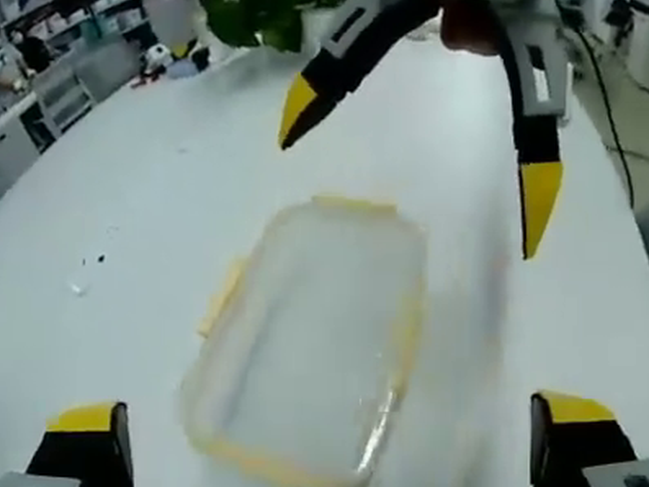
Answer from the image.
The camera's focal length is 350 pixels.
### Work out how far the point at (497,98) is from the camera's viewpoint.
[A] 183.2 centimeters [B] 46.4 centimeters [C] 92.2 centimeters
[B] 46.4 centimeters

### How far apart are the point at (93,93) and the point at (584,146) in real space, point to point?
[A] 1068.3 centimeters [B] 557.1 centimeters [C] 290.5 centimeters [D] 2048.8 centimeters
[C] 290.5 centimeters

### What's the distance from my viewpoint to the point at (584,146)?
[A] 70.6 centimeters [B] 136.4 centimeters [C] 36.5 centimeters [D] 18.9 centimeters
[C] 36.5 centimeters

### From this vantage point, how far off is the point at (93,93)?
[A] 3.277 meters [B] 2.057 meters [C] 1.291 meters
[B] 2.057 meters

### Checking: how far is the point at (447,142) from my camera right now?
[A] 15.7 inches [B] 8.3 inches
[A] 15.7 inches

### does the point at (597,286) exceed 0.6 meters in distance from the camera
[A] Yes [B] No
[B] No

